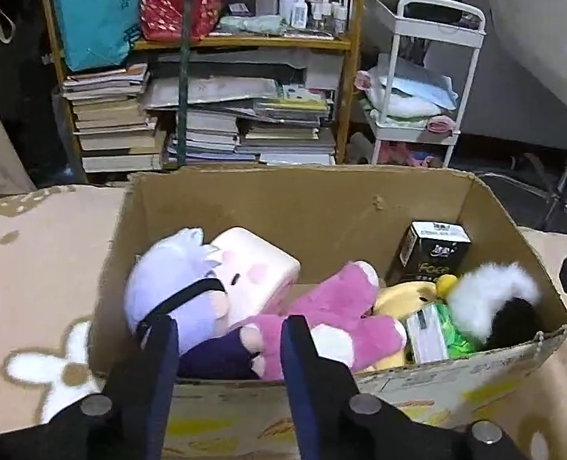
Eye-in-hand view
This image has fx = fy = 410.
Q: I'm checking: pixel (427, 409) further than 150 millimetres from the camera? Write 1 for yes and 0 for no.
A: 1
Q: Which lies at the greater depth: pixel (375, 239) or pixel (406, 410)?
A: pixel (375, 239)
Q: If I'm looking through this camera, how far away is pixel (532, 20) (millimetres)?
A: 644
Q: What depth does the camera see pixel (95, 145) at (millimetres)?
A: 911
